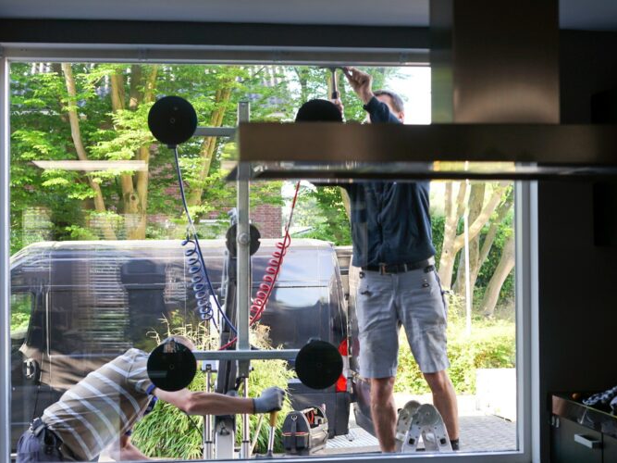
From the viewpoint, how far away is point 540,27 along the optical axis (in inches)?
94.0

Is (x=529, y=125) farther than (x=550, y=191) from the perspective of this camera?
No

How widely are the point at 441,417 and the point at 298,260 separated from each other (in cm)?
105

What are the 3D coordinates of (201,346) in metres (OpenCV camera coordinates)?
(-0.51, 0.55, 4.22)

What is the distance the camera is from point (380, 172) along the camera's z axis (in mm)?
2407

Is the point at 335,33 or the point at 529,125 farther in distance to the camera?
the point at 335,33

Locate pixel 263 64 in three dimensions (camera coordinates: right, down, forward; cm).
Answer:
(-22, -81, 426)

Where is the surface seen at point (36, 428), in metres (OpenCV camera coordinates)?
(-1.26, 0.91, 4.09)

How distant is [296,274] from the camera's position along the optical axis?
4267 millimetres

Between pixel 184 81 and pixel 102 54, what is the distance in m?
0.40

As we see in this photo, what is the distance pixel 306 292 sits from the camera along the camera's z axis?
4255 mm

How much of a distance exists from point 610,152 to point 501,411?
2.53m

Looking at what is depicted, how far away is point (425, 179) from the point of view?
8.34 feet

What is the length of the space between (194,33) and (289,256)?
3.77 ft

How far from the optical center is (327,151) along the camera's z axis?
6.61ft

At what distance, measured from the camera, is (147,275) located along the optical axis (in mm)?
4202

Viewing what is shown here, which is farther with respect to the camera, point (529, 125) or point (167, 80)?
point (167, 80)

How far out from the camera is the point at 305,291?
14.0ft

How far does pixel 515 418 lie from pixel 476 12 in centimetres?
260

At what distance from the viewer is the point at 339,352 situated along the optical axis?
4.19 meters

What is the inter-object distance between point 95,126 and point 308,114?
1.01 metres
